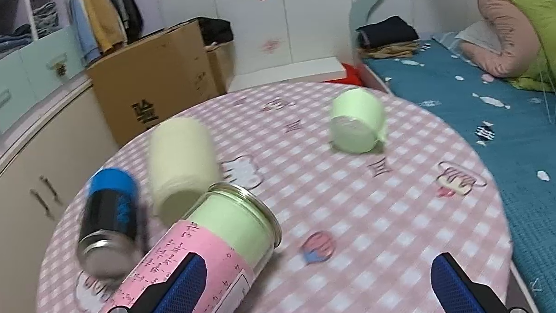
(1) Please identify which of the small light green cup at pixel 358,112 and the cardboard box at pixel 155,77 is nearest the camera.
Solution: The nearer one is the small light green cup.
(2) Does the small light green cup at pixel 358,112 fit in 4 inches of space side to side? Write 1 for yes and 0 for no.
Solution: 1
